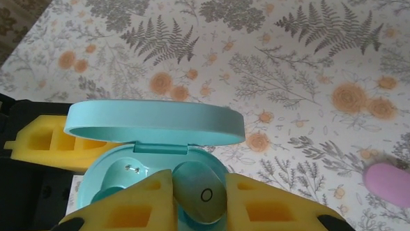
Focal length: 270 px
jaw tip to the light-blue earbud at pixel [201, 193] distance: 1.3 centimeters
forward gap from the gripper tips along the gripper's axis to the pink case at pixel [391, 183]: 16.5 centimeters
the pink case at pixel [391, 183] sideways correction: Right by 22.9 centimeters
